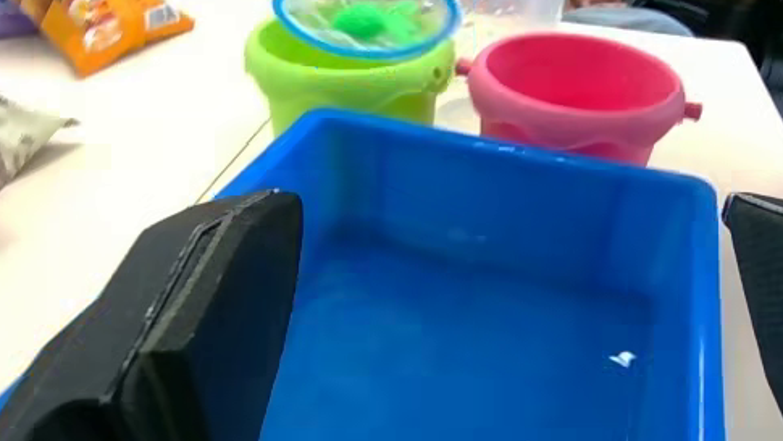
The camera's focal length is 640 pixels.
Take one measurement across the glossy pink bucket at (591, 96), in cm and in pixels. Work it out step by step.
Physical size ≈ 12.4 cm
Opposite edges: (461, 72), (697, 116)
Size in the image = sqrt((697 - 461)^2 + (116 - 72)^2) = 240 px
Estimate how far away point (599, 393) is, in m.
0.253
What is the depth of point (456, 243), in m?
0.314
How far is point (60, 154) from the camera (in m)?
0.412
